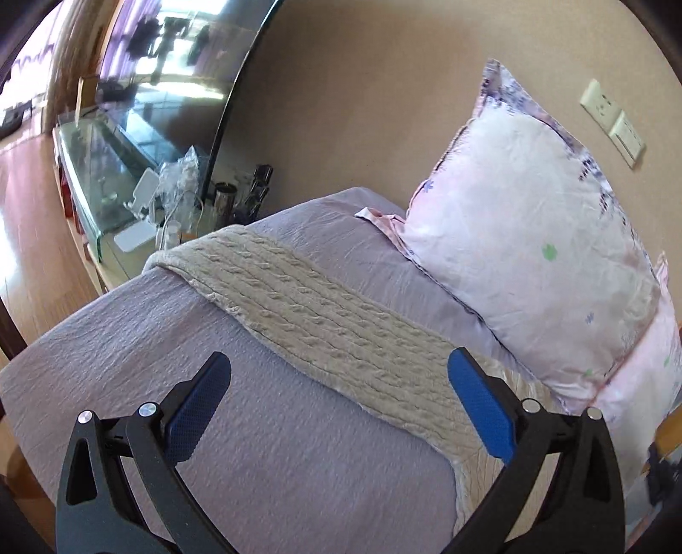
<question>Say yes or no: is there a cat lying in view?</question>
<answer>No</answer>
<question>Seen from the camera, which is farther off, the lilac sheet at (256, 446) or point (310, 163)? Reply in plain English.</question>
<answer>Point (310, 163).</answer>
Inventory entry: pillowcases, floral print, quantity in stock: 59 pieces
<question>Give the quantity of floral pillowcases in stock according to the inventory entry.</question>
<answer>59 pieces</answer>
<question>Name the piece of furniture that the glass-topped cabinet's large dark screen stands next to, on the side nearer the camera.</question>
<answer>the bed</answer>
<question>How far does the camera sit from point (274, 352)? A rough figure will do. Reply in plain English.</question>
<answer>Roughly 18 cm from the viewpoint.</answer>
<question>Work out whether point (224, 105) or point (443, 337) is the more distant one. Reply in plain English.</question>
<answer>It would be point (224, 105).</answer>
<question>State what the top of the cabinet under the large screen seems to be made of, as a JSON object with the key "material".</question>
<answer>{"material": "glass"}</answer>
